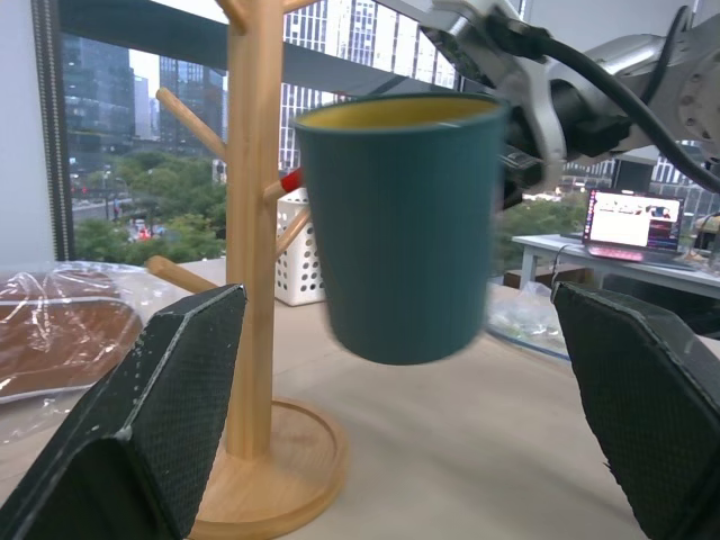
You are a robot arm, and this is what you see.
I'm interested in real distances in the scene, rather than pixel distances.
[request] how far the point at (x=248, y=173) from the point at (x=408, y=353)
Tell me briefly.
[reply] ~4.7 inches
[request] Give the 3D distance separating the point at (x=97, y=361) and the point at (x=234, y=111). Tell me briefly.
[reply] Around 8.8 inches.
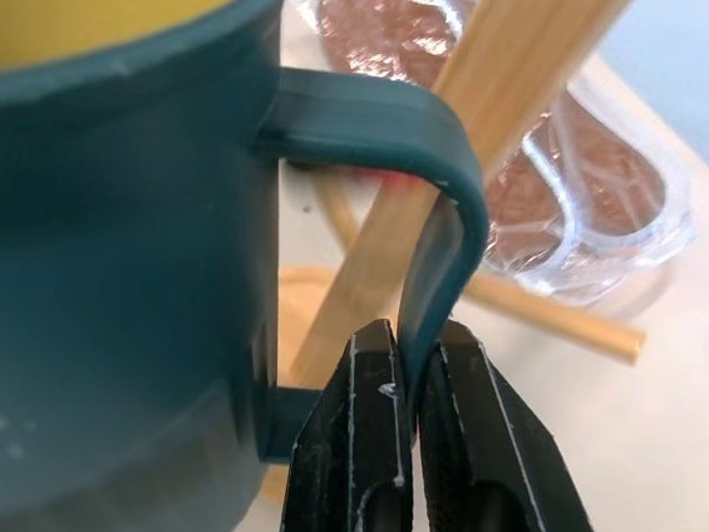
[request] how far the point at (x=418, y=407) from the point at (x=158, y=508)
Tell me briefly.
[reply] ~2.0 inches
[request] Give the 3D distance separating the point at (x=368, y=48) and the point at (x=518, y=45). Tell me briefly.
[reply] Around 9.6 inches.
